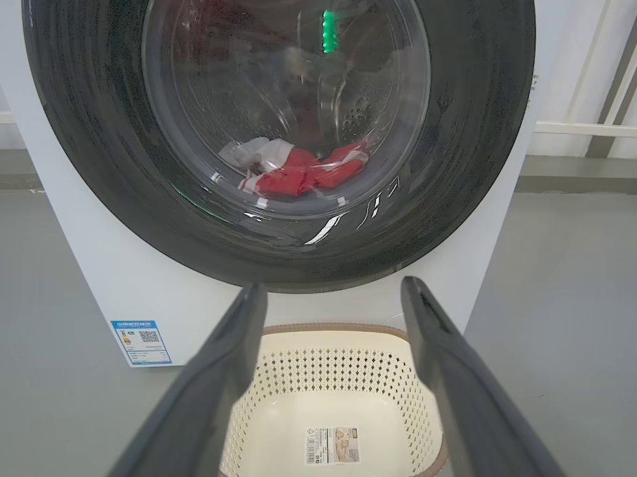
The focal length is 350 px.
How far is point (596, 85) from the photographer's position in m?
1.159

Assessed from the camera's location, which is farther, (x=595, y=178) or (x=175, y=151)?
(x=595, y=178)

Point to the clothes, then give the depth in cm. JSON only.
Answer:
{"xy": [299, 173], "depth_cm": 48.2}

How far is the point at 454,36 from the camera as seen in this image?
0.995ft

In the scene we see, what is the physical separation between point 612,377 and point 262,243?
67.0 centimetres

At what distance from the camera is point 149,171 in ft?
1.262

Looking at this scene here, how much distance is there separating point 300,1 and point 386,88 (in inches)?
5.09

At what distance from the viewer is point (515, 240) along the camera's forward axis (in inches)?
37.78

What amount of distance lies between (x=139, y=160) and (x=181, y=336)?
0.987 ft

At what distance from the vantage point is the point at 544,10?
31.9cm

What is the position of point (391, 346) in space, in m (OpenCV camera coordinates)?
(0.112, 0.165, 0.518)

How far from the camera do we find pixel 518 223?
1044 millimetres

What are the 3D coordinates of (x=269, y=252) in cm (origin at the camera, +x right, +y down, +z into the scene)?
(-6.1, 1.8, 43.2)

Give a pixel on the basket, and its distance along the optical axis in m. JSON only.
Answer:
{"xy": [330, 375], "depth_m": 0.561}

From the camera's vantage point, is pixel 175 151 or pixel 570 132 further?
pixel 570 132

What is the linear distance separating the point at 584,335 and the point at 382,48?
0.694 meters

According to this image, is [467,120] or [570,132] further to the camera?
[570,132]

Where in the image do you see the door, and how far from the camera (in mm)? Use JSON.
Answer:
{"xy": [105, 160], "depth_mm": 368}

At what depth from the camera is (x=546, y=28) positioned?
0.328m

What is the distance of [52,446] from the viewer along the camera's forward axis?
503mm
